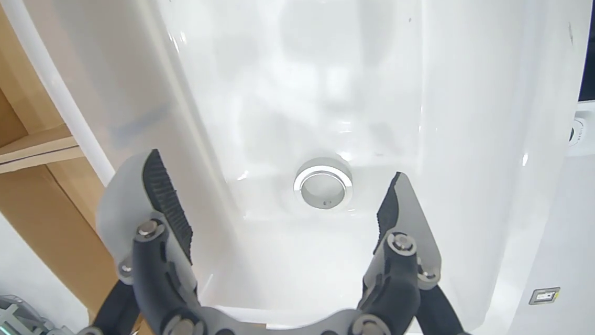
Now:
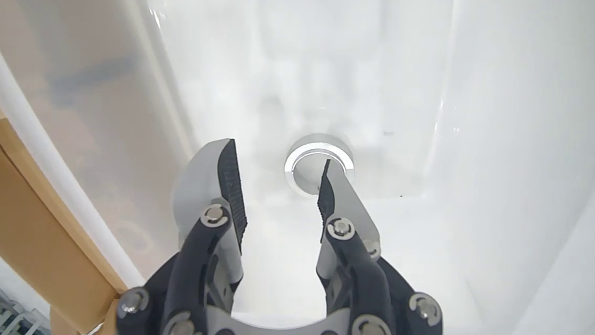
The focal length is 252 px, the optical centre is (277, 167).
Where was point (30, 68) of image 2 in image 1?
[100, 125]
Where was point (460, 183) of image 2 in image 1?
[450, 194]
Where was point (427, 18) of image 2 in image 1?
[403, 59]
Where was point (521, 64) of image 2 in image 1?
[491, 90]
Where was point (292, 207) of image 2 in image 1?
[302, 220]
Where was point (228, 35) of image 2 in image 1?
[242, 81]
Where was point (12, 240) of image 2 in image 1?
[61, 256]
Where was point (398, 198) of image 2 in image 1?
hidden
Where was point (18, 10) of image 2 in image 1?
[90, 83]
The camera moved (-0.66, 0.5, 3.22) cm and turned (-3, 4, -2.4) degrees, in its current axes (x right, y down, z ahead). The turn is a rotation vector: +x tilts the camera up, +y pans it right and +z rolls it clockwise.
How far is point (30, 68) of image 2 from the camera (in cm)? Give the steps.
In image 1: (100, 125)
Lens distortion: too large to triangulate
Estimated depth ≈ 9.0 cm
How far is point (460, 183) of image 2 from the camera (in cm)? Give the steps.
In image 1: (450, 194)
Lens distortion: small
With the camera's turn undone = (450, 194) rotated by (3, -4, 2.4) degrees = (424, 186)
Parallax in x = 424 - 460 = -36 px
Pixels from centre = 424 - 277 = 147 px
Depth = (focal length * move right - pixels from centre * move ahead) / parallax = (252 * (-0.66) - 147 * 3.22) / (-36) = (-166.32 - 473.34) / (-36) = -639.66 / (-36) = 17.8 cm
